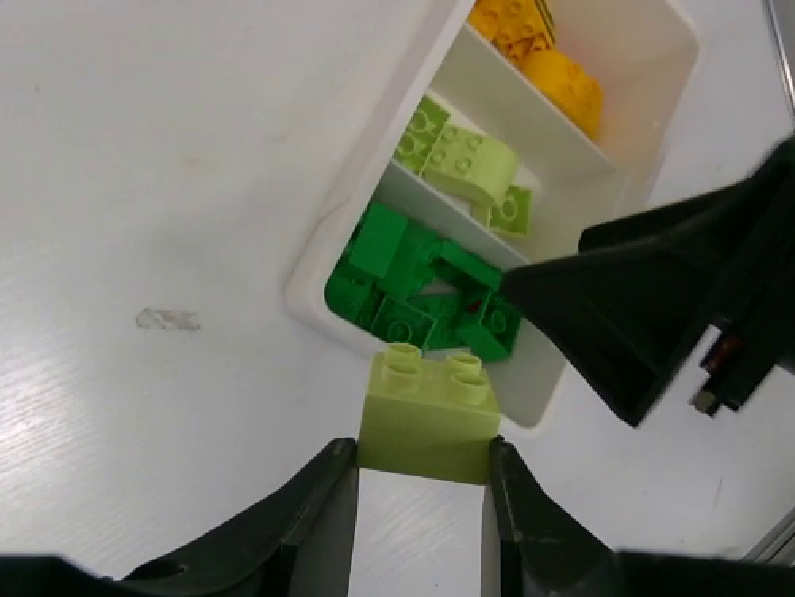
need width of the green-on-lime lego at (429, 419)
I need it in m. 0.030 meters
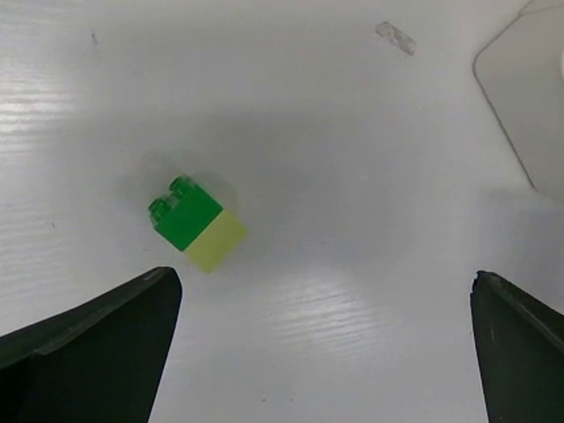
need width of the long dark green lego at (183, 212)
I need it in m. 0.031 meters
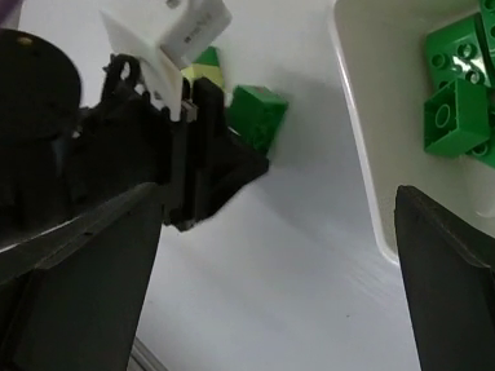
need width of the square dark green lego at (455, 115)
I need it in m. 0.037 meters
